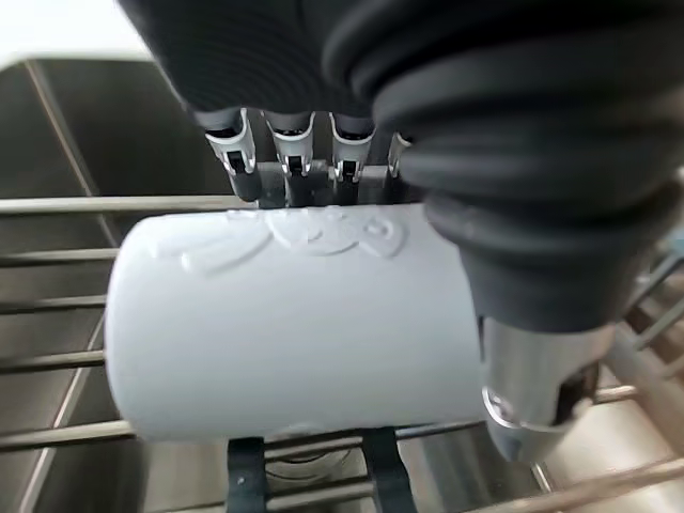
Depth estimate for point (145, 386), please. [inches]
Approximately 3.6 in.
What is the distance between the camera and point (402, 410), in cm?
Approximately 10.0 cm.
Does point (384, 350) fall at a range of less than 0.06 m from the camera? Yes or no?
No.
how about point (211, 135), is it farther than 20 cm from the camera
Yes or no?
No.
